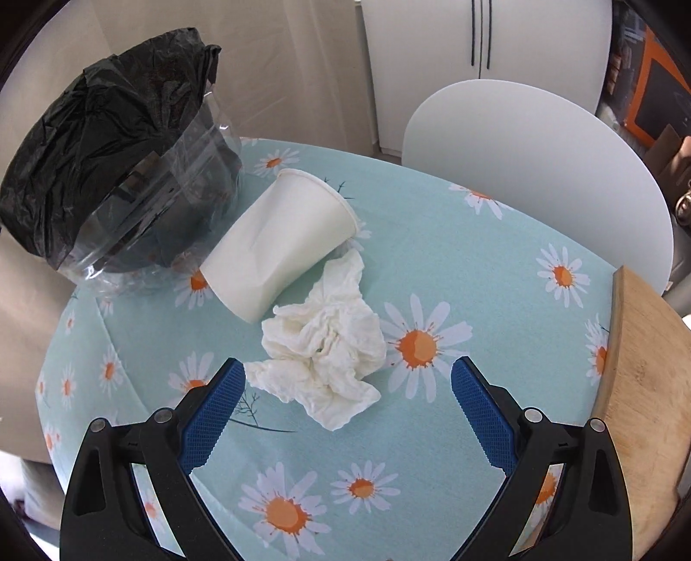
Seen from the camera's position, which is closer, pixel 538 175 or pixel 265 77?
pixel 538 175

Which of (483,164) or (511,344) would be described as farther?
(483,164)

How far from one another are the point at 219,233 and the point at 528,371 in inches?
10.77

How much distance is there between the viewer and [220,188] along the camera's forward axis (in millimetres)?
194

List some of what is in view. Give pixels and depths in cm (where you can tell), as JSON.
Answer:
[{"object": "white chair", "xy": [539, 151], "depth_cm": 21.3}, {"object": "wooden cutting board", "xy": [638, 380]}, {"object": "white paper cup", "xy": [281, 241], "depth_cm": 14.4}, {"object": "crumpled white tissue", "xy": [328, 358], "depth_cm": 13.0}, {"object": "light blue daisy cloth", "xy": [454, 258], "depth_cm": 17.7}]

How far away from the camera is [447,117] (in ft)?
0.851

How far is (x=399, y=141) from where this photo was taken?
123.1 cm

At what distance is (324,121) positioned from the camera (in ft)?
2.831

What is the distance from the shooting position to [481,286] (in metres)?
0.164

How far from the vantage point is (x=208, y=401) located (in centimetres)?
7.6

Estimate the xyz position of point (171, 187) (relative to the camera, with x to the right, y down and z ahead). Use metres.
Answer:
(-0.120, -0.069, 0.147)

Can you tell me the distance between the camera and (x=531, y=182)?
0.771ft

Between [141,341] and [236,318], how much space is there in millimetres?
111

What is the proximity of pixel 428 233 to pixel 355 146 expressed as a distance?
1.138m

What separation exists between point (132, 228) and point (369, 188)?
0.196 metres

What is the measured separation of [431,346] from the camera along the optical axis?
6.00 inches

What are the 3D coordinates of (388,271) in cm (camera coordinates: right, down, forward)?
(3.0, -1.1, 18.1)

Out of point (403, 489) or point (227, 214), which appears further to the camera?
point (227, 214)
